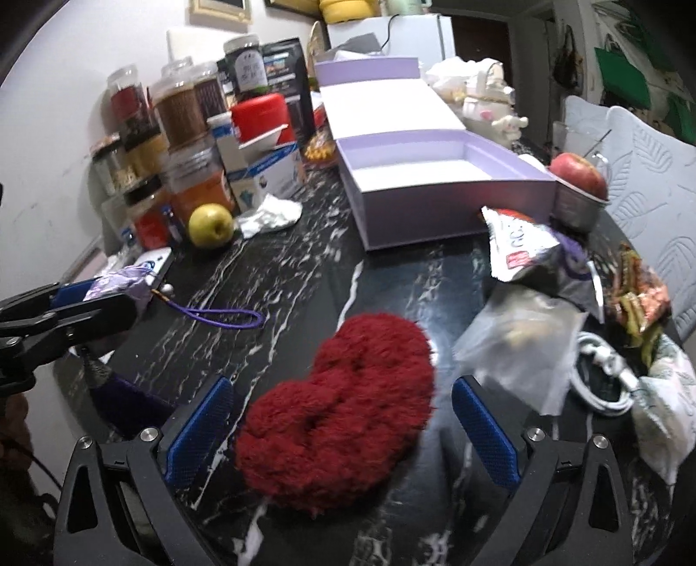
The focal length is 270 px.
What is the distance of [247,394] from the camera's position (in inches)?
6.17

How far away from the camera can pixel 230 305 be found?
0.22 metres

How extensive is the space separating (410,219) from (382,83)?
0.42m

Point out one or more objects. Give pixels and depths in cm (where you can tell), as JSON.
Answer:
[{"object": "clear bag", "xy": [522, 340]}, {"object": "yellow apple", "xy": [211, 225], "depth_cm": 25.9}, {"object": "red fluffy heart cushion", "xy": [344, 405], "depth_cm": 9.8}, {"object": "open lilac box", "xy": [435, 183], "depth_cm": 19.9}, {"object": "metal cup", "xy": [578, 212]}, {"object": "white cable", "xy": [605, 379]}]

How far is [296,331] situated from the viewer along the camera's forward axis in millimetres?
188

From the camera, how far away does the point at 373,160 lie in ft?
1.24

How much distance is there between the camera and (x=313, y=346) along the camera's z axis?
6.95 inches

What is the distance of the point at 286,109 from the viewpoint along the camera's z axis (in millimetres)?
344

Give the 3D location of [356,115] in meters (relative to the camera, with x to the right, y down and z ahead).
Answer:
(0.024, -0.303, 0.374)

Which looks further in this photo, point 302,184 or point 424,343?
point 302,184

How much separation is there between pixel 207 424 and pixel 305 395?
4.1 cm

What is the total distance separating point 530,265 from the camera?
0.474 ft

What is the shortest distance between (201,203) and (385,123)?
0.30 m

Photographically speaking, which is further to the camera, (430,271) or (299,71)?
(299,71)

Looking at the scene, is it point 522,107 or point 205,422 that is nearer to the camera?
point 205,422

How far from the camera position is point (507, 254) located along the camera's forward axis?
15.4 centimetres

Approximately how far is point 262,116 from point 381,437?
416mm

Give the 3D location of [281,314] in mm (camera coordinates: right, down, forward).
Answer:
(-47, 13, 202)
